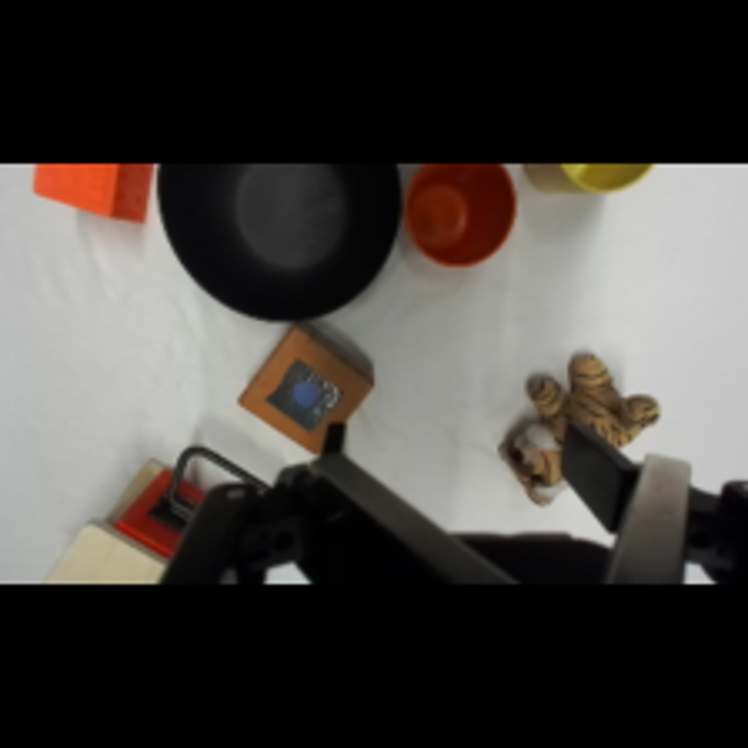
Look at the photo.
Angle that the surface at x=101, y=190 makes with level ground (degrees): 8 degrees
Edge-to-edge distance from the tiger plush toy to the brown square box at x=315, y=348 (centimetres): 15 centimeters
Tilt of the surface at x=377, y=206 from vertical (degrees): 32 degrees
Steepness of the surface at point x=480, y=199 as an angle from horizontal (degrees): 74 degrees
